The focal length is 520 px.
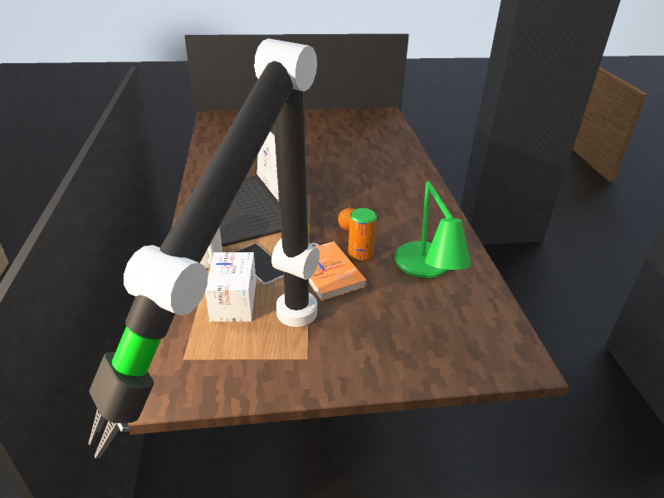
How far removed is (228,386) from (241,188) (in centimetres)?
74.0

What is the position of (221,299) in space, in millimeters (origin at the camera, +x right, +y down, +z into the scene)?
(-234, 106, 1102)

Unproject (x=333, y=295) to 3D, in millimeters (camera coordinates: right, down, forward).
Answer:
(3, 109, 1216)

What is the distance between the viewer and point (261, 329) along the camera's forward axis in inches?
44.27

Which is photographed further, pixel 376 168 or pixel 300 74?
pixel 376 168

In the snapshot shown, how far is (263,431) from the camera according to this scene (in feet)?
6.100

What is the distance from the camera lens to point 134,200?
6.135ft

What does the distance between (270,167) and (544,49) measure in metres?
1.426

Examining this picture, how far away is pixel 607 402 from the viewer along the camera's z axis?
78.67 inches

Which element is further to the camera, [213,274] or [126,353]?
[213,274]

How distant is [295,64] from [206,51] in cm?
135.0

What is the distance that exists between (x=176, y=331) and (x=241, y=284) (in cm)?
17.4

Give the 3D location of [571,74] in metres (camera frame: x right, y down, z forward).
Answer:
(1.057, -0.771, 2.305)

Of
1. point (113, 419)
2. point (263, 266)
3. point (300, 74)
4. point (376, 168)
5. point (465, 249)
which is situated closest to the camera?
point (113, 419)

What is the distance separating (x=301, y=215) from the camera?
985mm

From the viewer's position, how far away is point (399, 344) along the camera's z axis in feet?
3.614

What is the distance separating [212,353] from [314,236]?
1.552 ft

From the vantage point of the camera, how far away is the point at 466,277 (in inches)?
50.69

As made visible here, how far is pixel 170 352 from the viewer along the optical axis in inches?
42.03

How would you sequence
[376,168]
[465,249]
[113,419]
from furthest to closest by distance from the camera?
[376,168] > [465,249] > [113,419]

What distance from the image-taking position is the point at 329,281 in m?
1.227

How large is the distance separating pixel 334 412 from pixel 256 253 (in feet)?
1.642
